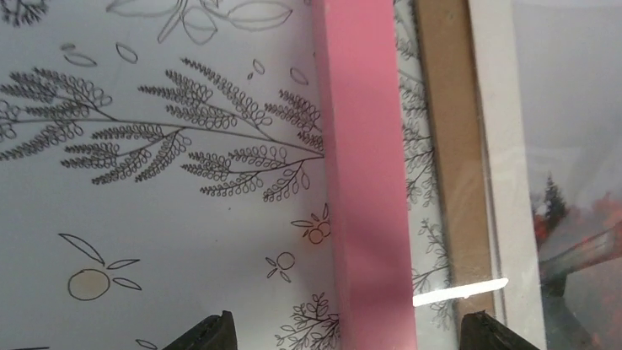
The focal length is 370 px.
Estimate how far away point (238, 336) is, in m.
0.108
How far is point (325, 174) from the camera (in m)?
0.121
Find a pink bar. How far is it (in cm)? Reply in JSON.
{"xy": [355, 40], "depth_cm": 11.1}
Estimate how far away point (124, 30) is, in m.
0.091
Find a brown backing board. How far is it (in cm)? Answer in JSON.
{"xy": [456, 207], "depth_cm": 14.8}
